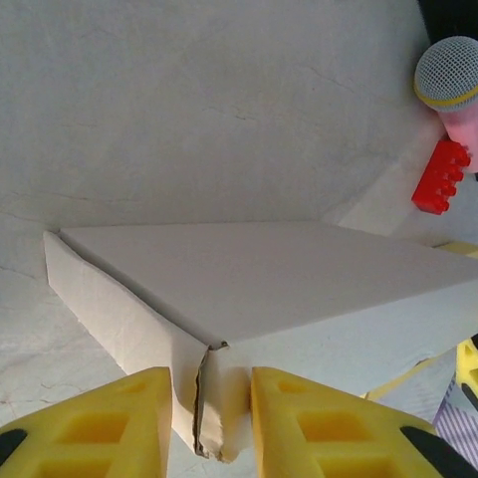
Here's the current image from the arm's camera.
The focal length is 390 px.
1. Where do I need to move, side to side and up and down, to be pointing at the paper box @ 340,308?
right 3.9 centimeters, then up 0.3 centimeters
